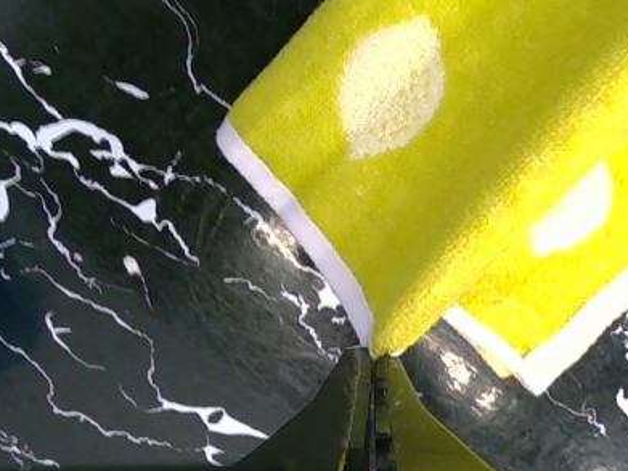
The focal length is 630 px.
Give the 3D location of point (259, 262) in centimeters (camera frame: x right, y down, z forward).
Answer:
(-1.9, 1.0, 22.4)

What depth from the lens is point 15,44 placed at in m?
0.21

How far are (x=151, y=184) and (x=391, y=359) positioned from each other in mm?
121

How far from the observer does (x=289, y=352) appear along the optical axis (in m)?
0.23

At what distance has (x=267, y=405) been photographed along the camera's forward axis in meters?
0.24

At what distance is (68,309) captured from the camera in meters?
0.23

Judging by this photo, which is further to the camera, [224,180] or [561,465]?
[561,465]

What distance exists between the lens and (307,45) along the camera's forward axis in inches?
7.56

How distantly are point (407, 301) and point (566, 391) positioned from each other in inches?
5.10

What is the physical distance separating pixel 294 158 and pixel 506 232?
0.260 ft

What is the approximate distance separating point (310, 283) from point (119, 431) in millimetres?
96

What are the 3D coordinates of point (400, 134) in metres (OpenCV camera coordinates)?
(0.025, -0.029, 0.183)

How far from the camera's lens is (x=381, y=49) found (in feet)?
0.60

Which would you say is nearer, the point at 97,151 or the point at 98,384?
the point at 97,151

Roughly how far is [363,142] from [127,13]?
3.34 inches

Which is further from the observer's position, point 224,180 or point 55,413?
point 55,413

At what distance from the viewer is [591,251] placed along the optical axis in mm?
206

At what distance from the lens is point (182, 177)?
0.22 meters

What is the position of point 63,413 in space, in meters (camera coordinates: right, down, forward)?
(-0.095, 0.068, 0.244)

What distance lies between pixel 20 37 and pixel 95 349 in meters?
0.11

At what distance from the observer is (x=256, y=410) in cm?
24.0
